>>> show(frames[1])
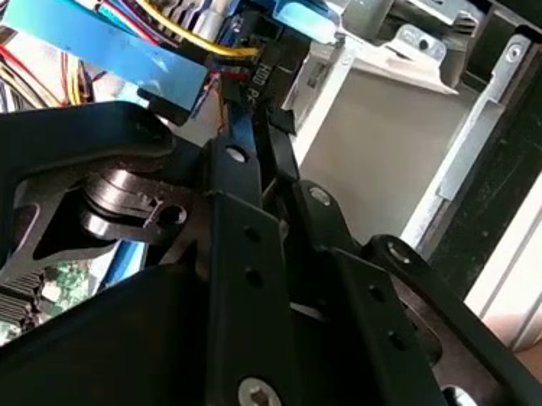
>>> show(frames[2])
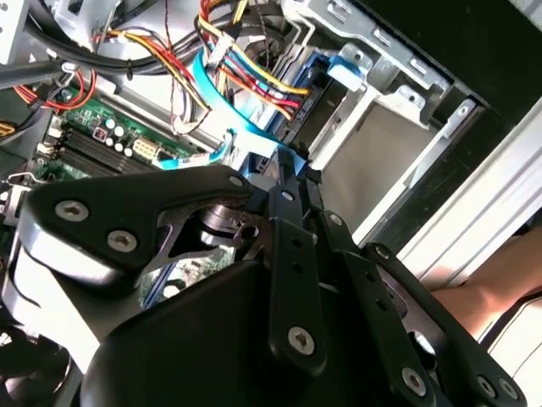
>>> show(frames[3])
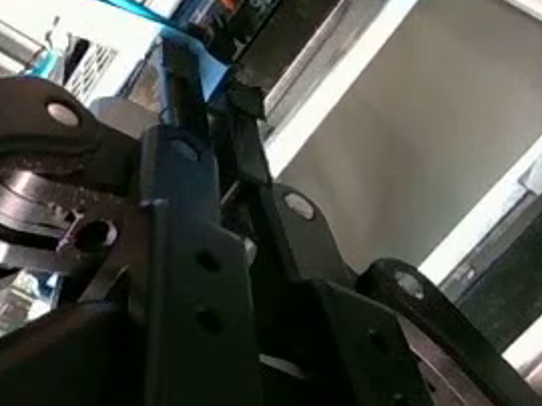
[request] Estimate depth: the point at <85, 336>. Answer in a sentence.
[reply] The depth is 8.4cm.
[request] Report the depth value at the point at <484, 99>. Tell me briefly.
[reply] 23.0cm from the camera.
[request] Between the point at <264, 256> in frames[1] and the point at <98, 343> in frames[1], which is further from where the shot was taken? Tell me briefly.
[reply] Probably the point at <264, 256> in frames[1].
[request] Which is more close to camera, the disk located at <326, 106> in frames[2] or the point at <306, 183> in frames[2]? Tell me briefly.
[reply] Going with the point at <306, 183> in frames[2].
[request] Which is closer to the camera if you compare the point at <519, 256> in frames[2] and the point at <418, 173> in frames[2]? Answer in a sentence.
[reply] The closer one is the point at <418, 173> in frames[2].
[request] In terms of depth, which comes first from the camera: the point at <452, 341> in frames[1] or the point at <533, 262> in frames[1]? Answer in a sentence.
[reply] It's the point at <452, 341> in frames[1].
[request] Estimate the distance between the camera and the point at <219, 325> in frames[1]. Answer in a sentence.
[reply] The point at <219, 325> in frames[1] sits about 7.3cm away.
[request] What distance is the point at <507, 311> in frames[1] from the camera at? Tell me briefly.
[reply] 44.0cm from the camera.
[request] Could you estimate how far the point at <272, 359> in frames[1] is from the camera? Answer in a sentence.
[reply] Its depth is about 7.3cm.
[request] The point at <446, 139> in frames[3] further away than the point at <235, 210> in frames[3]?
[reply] yep
